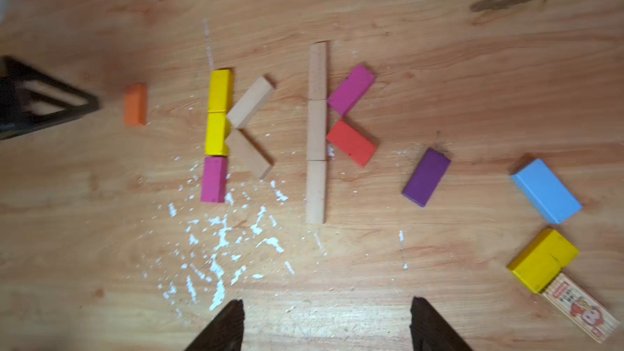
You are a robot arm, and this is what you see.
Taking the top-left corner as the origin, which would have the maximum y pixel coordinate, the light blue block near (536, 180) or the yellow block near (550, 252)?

the yellow block

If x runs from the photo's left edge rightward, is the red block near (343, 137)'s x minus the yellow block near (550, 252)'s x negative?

yes

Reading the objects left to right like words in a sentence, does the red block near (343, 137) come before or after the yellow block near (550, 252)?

before

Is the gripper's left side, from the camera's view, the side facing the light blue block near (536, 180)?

no

